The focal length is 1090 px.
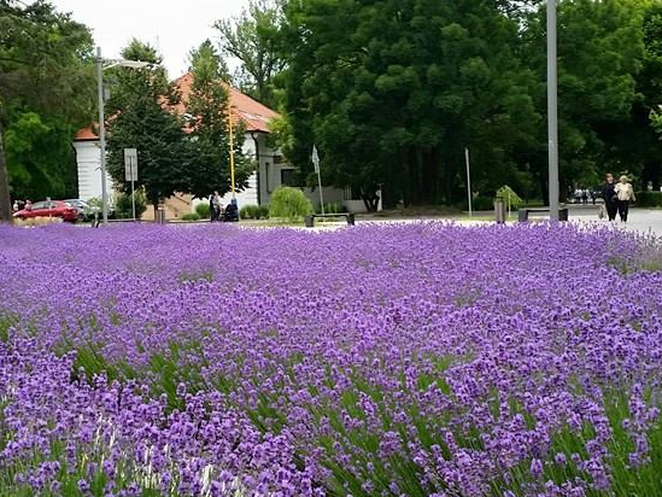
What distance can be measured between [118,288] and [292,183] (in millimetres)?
68744

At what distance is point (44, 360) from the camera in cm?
565

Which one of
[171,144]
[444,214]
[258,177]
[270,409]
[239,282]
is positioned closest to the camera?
[270,409]

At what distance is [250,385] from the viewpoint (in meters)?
5.26

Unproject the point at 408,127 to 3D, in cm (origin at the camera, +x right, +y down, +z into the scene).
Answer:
(335, -527, 4744)

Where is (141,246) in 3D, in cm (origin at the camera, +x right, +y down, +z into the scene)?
(-262, -2, 1499)

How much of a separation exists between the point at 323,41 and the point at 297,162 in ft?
24.1

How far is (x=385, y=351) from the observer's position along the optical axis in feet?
17.2

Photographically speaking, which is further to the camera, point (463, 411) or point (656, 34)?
point (656, 34)

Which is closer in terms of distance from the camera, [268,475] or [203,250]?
[268,475]

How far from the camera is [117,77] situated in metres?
62.7

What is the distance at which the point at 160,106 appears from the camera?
62493mm

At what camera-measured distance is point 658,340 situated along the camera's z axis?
182 inches

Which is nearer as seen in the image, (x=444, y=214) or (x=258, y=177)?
(x=444, y=214)

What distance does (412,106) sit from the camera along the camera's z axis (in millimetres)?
45254

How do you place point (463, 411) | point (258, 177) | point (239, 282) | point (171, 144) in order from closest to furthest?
point (463, 411)
point (239, 282)
point (171, 144)
point (258, 177)

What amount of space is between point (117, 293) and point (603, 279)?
143 inches

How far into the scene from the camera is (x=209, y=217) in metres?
58.9

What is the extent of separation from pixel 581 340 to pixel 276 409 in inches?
57.6

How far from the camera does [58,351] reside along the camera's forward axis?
7232mm

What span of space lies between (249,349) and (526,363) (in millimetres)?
1916

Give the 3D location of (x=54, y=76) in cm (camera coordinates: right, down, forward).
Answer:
(-1133, -705, 4430)

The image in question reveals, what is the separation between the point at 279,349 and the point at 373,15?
41756 millimetres
